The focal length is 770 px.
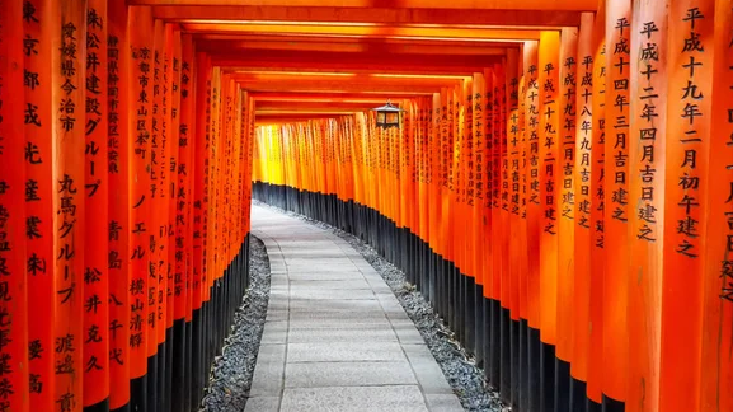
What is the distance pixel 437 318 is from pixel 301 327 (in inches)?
79.9

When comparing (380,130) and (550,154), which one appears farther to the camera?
(380,130)

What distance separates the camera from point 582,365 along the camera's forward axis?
16.7 ft

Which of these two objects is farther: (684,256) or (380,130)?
(380,130)

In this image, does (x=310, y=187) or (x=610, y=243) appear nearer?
(x=610, y=243)

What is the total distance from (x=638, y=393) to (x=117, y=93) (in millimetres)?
3303

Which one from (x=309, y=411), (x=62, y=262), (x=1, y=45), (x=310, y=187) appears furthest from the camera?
(x=310, y=187)

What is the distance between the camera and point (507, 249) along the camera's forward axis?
743 centimetres

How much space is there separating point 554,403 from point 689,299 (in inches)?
118

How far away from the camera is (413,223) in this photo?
13522 millimetres

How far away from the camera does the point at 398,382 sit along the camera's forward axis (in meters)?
8.34

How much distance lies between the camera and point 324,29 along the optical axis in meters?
6.18

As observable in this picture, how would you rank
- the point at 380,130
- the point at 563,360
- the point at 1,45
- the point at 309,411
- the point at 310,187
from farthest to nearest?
the point at 310,187
the point at 380,130
the point at 309,411
the point at 563,360
the point at 1,45

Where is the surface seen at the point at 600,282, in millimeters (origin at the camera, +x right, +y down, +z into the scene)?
(1397, 459, 4591)

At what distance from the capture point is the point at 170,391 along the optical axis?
6529 millimetres

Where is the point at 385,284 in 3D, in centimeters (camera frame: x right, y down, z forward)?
(36, 146, 1433)

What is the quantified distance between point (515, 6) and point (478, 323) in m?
4.71

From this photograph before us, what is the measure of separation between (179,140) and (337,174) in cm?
1616

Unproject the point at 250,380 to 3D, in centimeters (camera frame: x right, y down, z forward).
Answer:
(-127, 191, 843)

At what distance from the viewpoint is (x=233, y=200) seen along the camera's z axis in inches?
440

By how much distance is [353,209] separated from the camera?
70.3 feet

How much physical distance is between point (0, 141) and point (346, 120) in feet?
58.7

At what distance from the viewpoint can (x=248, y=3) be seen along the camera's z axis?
197 inches
